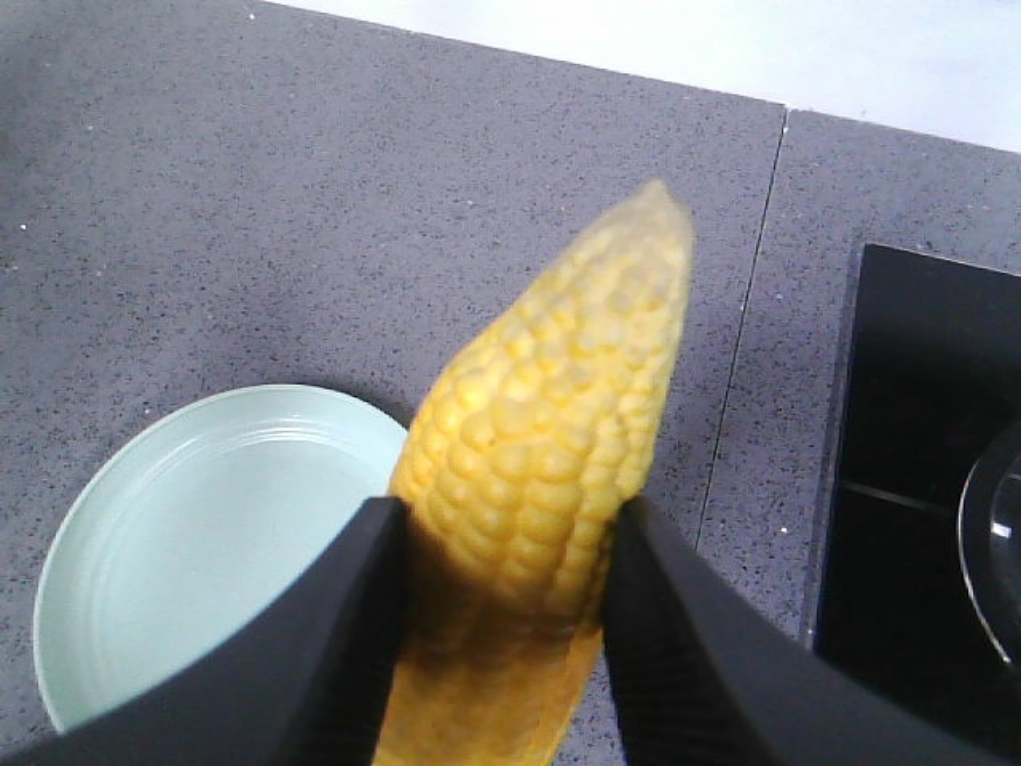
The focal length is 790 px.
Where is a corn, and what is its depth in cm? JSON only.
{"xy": [530, 446], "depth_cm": 10.4}
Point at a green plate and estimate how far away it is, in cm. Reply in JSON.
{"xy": [225, 498], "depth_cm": 40.8}
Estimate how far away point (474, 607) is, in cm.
10.8
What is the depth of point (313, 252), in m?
0.496
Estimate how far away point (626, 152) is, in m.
0.528
